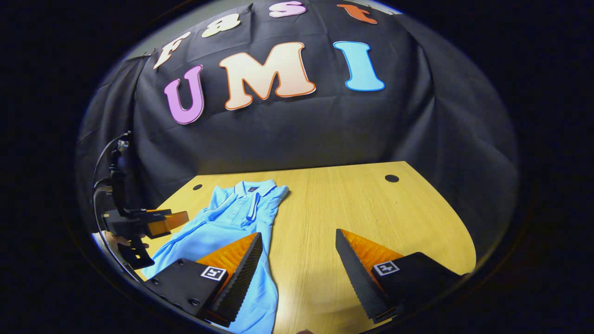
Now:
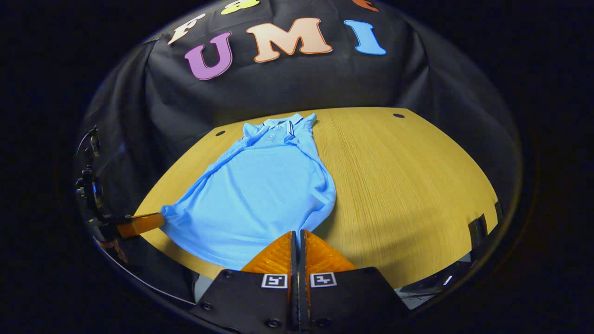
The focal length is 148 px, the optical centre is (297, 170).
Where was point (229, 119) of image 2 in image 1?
[211, 169]
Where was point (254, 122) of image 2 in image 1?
[229, 181]
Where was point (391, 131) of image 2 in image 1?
[375, 212]
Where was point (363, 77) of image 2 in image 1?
[355, 126]
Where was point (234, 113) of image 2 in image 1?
[213, 164]
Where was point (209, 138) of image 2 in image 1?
[186, 190]
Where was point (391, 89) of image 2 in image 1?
[389, 136]
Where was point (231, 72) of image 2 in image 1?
[205, 119]
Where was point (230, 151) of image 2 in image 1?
[194, 222]
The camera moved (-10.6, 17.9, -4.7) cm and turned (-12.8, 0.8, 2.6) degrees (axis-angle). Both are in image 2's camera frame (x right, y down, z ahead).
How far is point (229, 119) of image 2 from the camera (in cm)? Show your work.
In image 1: (211, 169)
Lens distortion: too large to triangulate
Depth ≈ 70.2 cm
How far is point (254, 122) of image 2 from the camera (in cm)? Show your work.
In image 1: (229, 181)
Lens distortion: too large to triangulate
Depth ≈ 66.0 cm
